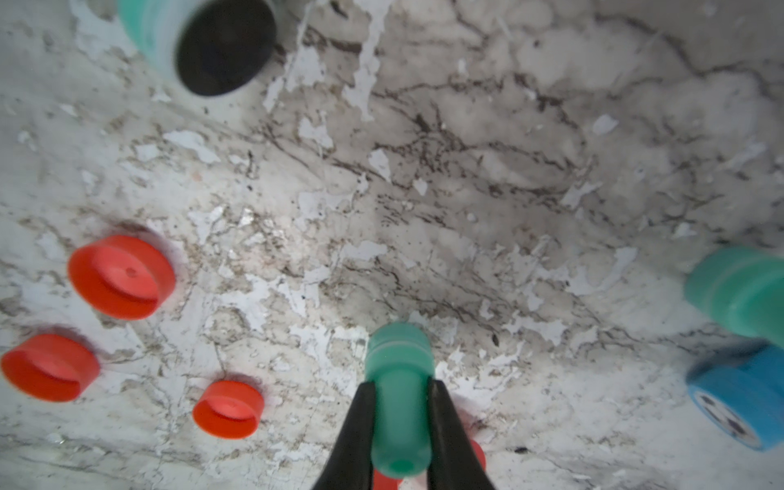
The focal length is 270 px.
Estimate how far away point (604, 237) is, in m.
0.10
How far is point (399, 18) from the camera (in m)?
0.07
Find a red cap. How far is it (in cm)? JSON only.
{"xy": [121, 274], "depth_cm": 9.3}
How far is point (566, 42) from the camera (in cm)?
7.1
